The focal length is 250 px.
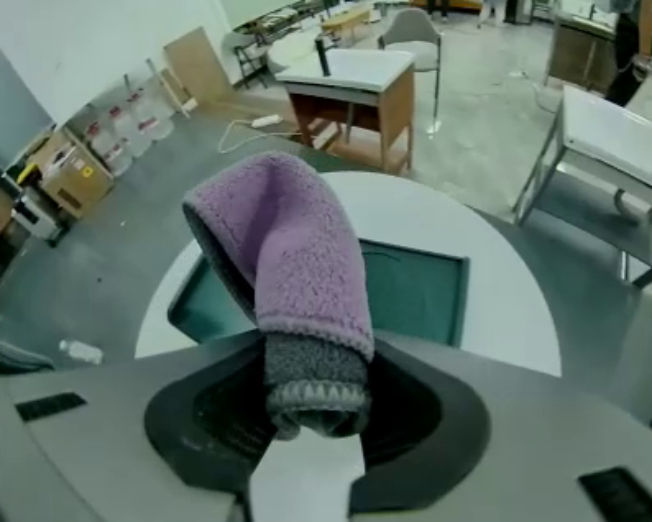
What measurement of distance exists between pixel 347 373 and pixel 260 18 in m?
4.34

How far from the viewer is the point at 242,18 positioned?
2.30 meters

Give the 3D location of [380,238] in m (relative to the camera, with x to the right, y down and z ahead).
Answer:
(0.066, -0.026, 0.299)

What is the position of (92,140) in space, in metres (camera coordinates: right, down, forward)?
(-2.220, -1.015, 1.616)

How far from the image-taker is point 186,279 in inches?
9.23

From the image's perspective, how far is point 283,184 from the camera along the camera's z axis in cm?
10.4

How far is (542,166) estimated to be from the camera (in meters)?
0.86

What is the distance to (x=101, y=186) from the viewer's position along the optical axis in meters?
1.72

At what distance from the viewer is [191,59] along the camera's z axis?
2103mm

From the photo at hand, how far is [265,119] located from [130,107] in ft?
4.60

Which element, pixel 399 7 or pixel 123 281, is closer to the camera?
pixel 123 281

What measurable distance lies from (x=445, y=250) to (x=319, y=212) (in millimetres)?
222

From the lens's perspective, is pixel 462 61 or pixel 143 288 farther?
pixel 462 61

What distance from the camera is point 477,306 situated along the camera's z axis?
0.779ft

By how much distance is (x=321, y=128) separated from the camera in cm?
189.2

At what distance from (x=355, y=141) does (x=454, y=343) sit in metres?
1.71

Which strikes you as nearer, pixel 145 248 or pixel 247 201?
pixel 247 201

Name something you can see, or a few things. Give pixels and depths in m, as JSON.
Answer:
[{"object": "box", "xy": [422, 294], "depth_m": 0.189}, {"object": "cloth", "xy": [291, 260], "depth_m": 0.091}]
